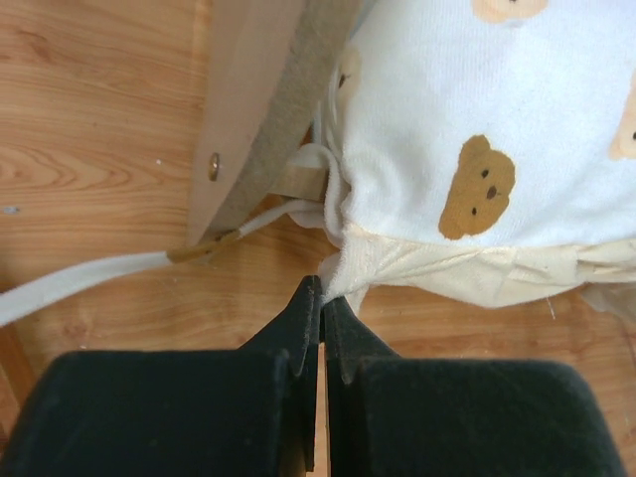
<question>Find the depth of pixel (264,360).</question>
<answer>Pixel (264,360) sits about 3.7 centimeters away.</answer>
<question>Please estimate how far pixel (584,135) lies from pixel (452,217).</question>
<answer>approx 6.4 centimeters</answer>
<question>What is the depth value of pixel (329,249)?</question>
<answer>Close to 29.0 centimeters.</answer>
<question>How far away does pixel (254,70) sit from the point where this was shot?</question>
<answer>It's 11.6 centimeters away.</answer>
